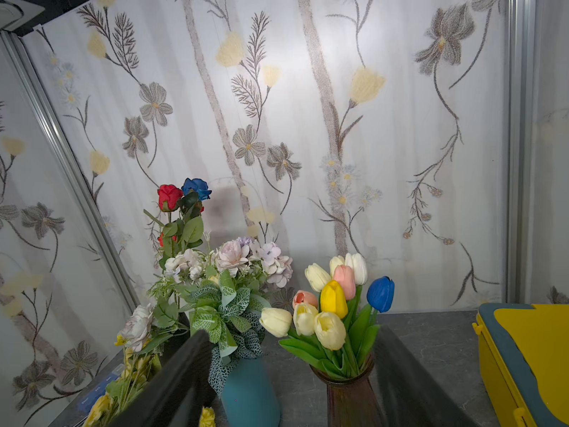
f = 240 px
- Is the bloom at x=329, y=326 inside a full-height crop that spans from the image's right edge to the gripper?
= yes
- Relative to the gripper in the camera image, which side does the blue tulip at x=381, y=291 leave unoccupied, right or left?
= left
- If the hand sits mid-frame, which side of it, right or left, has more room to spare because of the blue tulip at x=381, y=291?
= left
